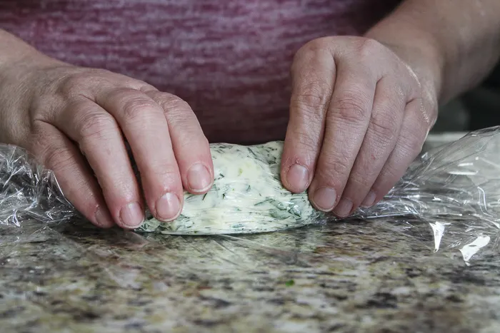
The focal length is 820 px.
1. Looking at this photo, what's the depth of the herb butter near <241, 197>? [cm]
Estimated at 39.6cm.
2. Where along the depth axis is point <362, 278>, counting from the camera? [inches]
Its depth is about 13.6in.
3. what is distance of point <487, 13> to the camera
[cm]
That's 53.3cm.
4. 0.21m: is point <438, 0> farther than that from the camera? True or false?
true
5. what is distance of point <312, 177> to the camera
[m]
Estimated at 0.406m.
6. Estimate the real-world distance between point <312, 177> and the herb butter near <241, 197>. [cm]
Roughly 3.7cm in a straight line.
